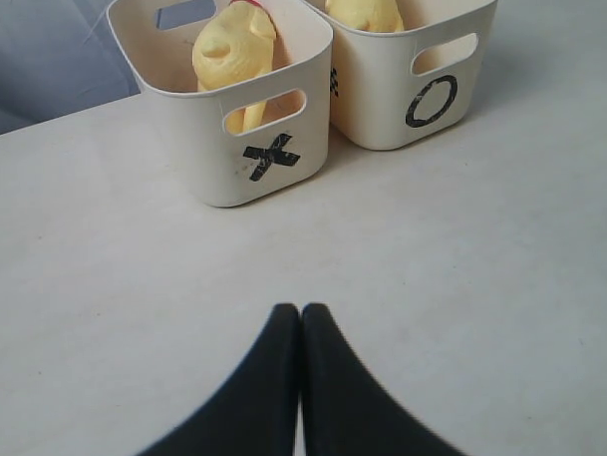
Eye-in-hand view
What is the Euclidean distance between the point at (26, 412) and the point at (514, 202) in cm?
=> 45.4cm
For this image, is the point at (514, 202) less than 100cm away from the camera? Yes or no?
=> Yes
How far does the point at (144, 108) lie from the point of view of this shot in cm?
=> 63.1cm
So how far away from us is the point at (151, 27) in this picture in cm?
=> 56.1cm
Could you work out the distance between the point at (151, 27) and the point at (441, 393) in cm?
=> 48.8cm
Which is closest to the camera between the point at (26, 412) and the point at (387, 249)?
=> The point at (26, 412)
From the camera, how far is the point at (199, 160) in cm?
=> 44.2cm
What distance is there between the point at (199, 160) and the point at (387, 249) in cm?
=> 18.9cm
